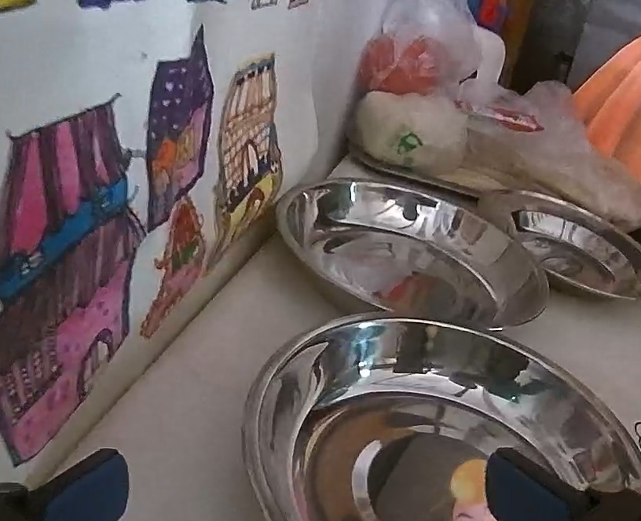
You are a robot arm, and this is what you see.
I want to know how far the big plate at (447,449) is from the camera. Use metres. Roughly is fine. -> About 0.24 m.
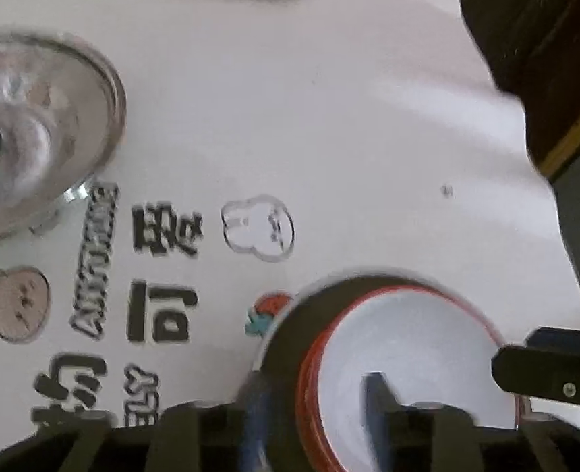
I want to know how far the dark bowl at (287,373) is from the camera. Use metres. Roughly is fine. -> About 0.18 m.
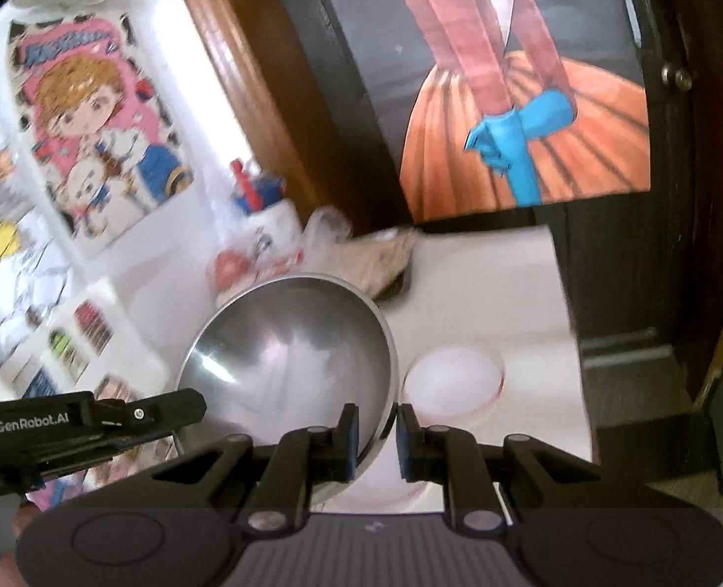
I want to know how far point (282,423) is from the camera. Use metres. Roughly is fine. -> About 0.18 m.
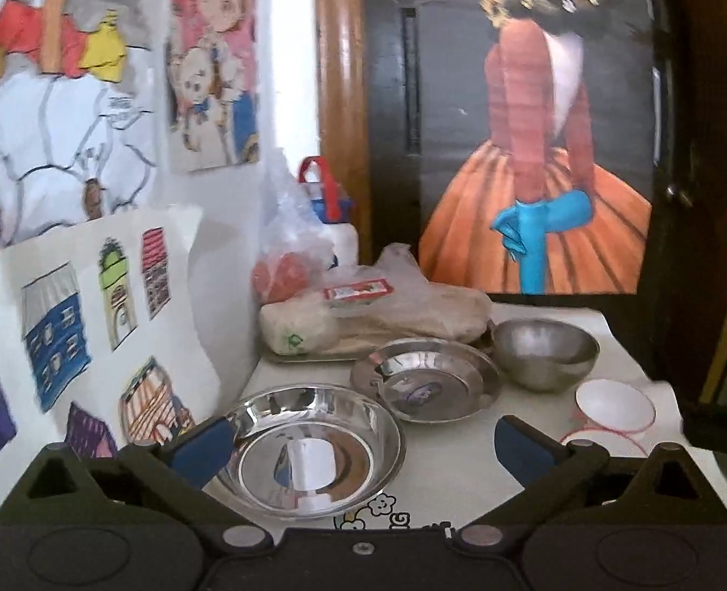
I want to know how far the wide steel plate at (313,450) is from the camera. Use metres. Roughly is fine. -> About 0.33 m.
